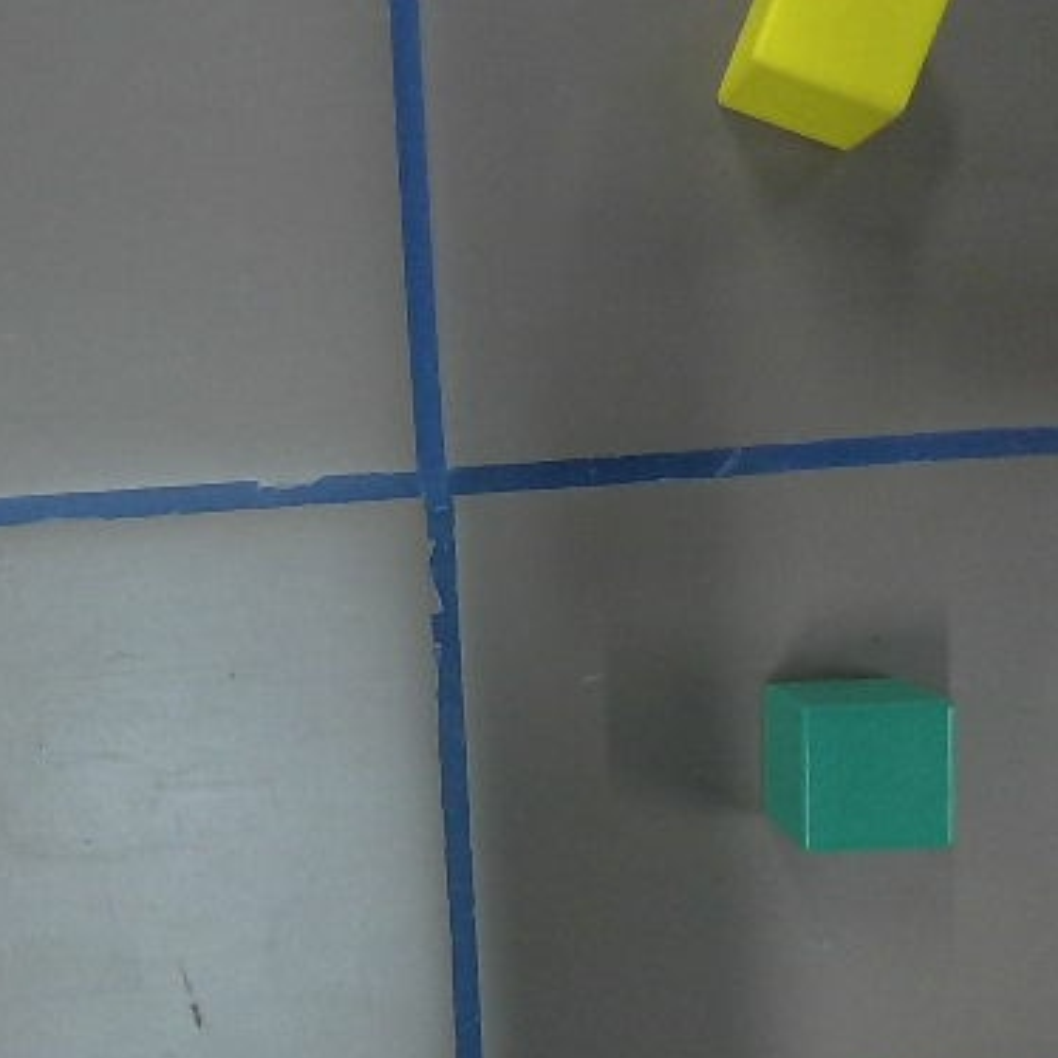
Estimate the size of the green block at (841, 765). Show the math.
Physical span ≈ 6.1 cm
Edges: (765, 765), (954, 765)
Apparent span = 954 - 765 = 189 px
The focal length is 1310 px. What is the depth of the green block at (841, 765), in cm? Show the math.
Distance = focal length * physical span / apparent span = 1310 * 6.1 / 189 = 42.3 cm
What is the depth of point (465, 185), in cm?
44.7
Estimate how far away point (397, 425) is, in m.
0.46
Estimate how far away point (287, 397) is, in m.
0.46
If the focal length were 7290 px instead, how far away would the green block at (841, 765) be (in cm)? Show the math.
Distance = focal length * physical span / apparent span = 7290 * 6.1 / 189 = 235.3 cm
